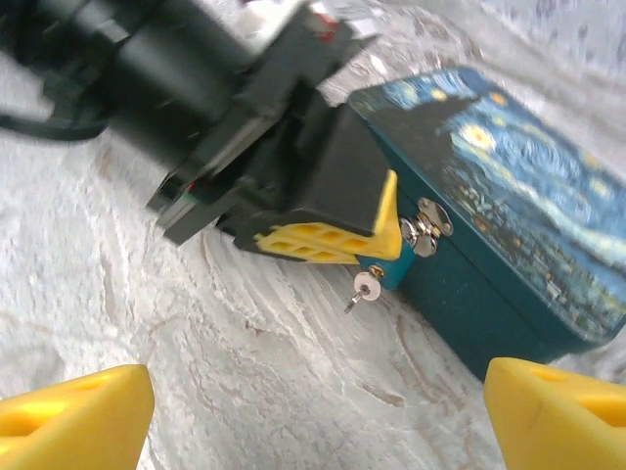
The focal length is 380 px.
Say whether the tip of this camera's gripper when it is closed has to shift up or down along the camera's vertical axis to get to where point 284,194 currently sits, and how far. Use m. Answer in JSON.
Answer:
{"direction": "up", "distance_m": 0.050}

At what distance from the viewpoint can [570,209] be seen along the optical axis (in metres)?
0.207

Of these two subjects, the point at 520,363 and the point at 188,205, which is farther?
the point at 188,205

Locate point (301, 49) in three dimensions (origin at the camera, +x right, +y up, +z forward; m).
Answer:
(-0.004, 0.056, 0.114)

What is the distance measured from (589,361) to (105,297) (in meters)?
0.299

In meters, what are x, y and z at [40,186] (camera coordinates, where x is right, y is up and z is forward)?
(-0.178, 0.032, 0.246)

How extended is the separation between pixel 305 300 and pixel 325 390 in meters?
0.053

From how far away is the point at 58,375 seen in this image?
188mm

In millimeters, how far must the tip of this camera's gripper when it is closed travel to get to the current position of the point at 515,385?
44

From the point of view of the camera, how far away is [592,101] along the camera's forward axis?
0.426m

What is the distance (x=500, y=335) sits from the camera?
0.191 meters

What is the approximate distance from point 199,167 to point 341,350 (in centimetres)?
14.1

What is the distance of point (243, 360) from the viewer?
207 millimetres

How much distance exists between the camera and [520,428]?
0.080 metres

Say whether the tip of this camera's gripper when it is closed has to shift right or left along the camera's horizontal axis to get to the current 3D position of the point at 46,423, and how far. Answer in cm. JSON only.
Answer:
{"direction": "left", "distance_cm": 4.9}

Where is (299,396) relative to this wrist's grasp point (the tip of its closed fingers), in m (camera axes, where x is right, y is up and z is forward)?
(-0.009, -0.050, 0.109)

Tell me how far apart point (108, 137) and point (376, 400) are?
0.840 feet

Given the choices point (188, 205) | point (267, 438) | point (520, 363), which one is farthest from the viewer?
point (267, 438)

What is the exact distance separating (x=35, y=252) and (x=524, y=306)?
26.4 centimetres

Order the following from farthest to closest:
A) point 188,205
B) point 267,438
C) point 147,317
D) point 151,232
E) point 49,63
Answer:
point 151,232, point 147,317, point 267,438, point 188,205, point 49,63

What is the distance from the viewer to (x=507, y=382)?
8.4 centimetres

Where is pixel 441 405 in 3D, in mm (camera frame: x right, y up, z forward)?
(71, -95, 212)

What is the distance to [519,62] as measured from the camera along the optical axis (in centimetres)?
44.8

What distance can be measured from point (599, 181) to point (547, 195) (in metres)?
0.044

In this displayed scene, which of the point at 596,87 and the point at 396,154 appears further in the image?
the point at 596,87

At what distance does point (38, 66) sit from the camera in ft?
0.386

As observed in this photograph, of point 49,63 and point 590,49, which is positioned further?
point 590,49
